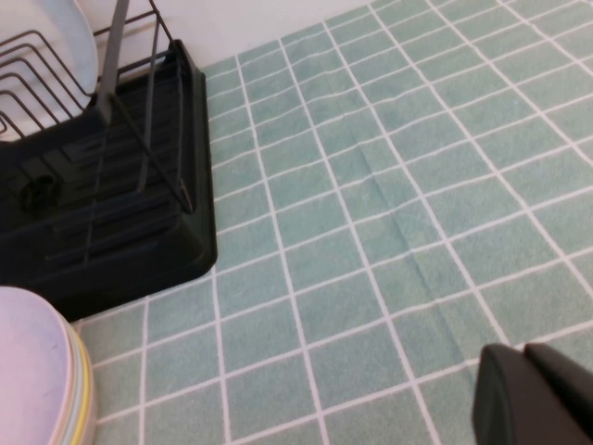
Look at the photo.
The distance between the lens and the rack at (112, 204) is 0.366 m.
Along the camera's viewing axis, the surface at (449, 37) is 0.464 m out.
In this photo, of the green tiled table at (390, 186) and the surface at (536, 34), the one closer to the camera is the green tiled table at (390, 186).
